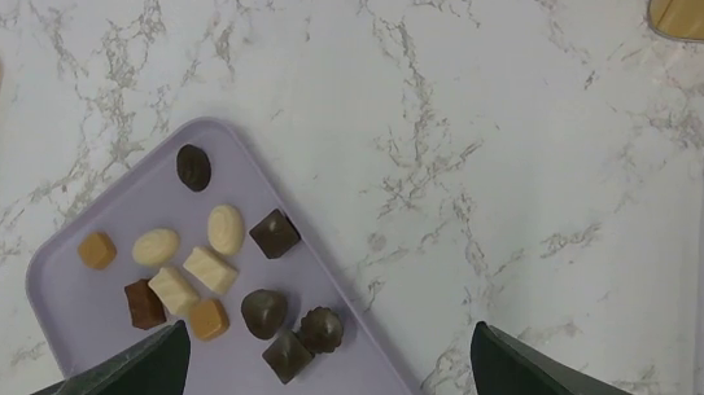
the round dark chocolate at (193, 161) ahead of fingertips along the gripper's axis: 23 cm
